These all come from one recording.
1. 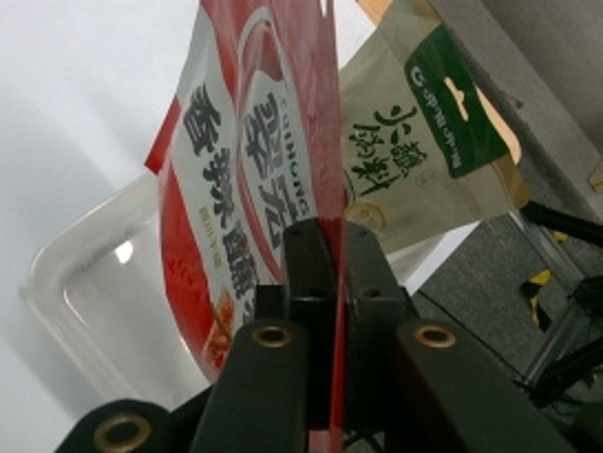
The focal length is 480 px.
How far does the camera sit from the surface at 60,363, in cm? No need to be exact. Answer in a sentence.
Along the camera's viewing axis, the surface at 60,363 is 28 cm out.
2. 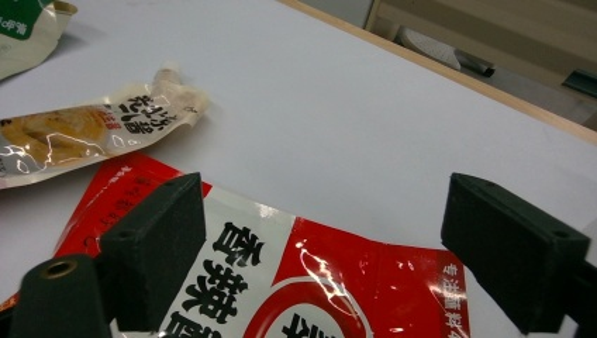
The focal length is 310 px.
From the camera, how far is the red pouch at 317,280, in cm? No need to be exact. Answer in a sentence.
The camera is separated from the red pouch at 317,280 by 17 cm.
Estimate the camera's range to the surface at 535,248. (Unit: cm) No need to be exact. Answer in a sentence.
The camera sees the surface at 535,248 at a depth of 7 cm.
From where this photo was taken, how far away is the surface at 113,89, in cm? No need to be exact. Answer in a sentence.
The range from the camera to the surface at 113,89 is 25 cm.
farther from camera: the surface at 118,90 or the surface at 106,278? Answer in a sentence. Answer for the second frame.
Of the surface at 118,90 and the surface at 106,278, the more remote from the camera is the surface at 118,90.
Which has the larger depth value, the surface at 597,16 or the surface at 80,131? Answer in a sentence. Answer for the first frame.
Of the surface at 597,16 and the surface at 80,131, the one with the larger depth is the surface at 597,16.
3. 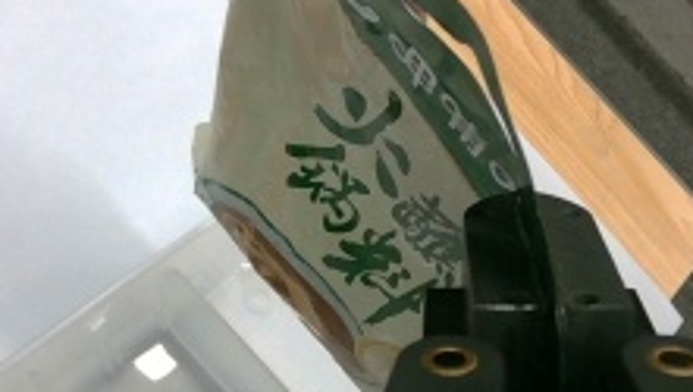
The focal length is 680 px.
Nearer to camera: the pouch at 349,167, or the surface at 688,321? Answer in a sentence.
Depth-wise, of the pouch at 349,167 and the surface at 688,321, the nearer is the pouch at 349,167.
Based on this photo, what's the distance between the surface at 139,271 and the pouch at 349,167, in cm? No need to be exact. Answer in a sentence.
The actual distance between the surface at 139,271 and the pouch at 349,167 is close to 13 cm.
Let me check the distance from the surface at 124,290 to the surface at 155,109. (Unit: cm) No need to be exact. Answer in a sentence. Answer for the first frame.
The surface at 124,290 and the surface at 155,109 sit about 13 cm from each other.
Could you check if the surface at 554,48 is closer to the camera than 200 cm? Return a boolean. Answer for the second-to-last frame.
True
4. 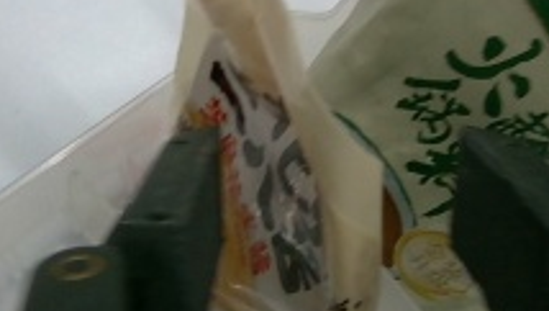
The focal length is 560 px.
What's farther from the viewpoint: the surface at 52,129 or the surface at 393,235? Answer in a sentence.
Of the surface at 52,129 and the surface at 393,235, the one with the larger depth is the surface at 52,129.
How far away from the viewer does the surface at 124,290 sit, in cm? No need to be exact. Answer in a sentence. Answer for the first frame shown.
Looking through the camera, the surface at 124,290 is about 30 cm away.
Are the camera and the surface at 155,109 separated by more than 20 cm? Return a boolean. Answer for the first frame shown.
True
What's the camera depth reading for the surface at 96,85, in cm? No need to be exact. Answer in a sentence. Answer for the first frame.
Along the camera's viewing axis, the surface at 96,85 is 33 cm out.
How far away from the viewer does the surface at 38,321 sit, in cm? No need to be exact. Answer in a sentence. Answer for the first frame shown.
From the lens, the surface at 38,321 is about 28 cm away.
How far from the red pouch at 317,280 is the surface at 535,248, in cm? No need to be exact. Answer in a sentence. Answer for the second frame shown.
distance from the surface at 535,248 to the red pouch at 317,280 is roughly 12 cm
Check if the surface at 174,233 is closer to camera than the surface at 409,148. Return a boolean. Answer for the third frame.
False
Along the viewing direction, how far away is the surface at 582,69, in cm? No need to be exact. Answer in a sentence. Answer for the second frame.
From where the picture was taken, the surface at 582,69 is about 107 cm away.
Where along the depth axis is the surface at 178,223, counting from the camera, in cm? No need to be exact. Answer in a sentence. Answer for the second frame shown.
Looking through the camera, the surface at 178,223 is about 8 cm away.
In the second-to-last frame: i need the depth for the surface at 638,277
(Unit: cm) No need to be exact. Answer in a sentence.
The distance from the camera to the surface at 638,277 comes out to 37 cm.
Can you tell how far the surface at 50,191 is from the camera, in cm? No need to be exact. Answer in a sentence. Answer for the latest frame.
The surface at 50,191 is at a depth of 19 cm.
